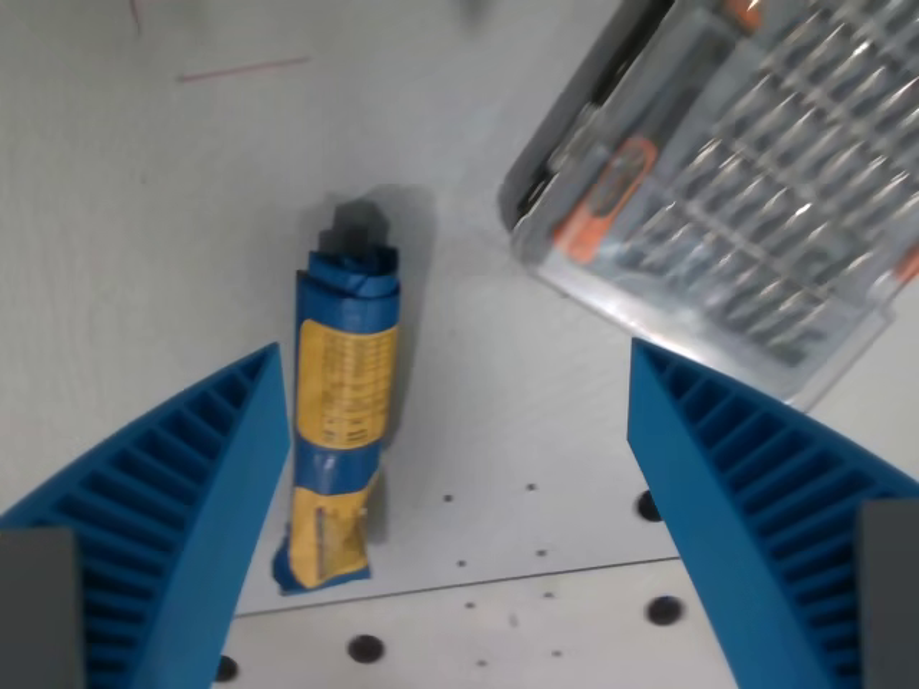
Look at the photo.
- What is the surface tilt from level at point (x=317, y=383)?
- 35°.
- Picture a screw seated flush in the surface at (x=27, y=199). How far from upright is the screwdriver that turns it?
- 0°.
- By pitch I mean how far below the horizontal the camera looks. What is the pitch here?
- 63°.
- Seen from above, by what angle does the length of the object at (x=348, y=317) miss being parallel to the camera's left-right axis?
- 82°.
